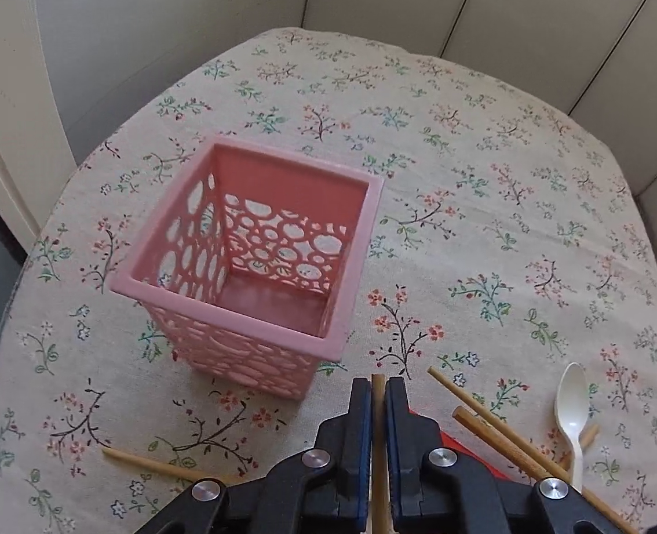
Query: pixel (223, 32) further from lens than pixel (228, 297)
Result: yes
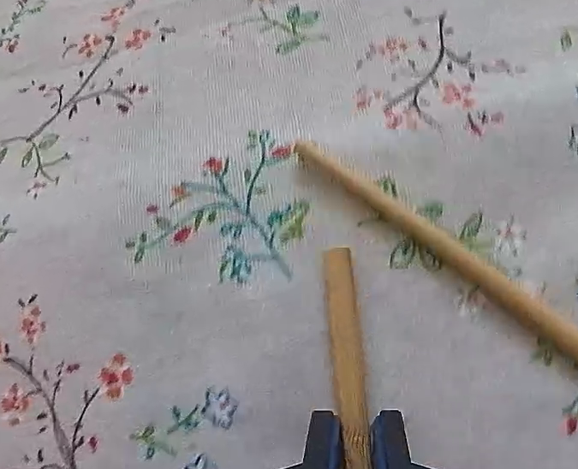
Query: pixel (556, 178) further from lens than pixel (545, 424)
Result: yes
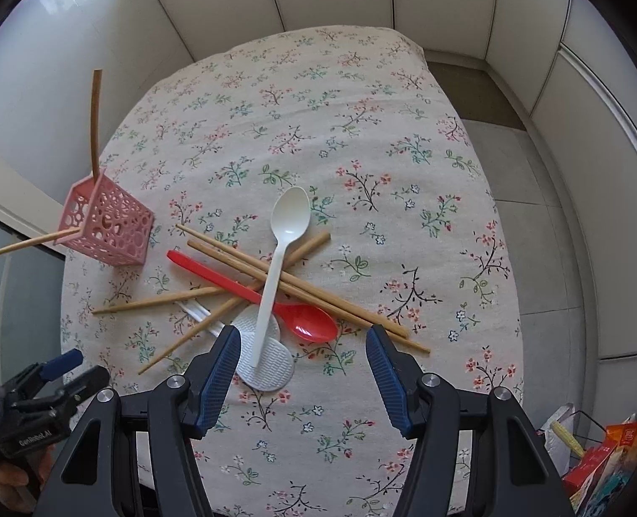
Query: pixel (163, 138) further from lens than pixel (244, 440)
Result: yes
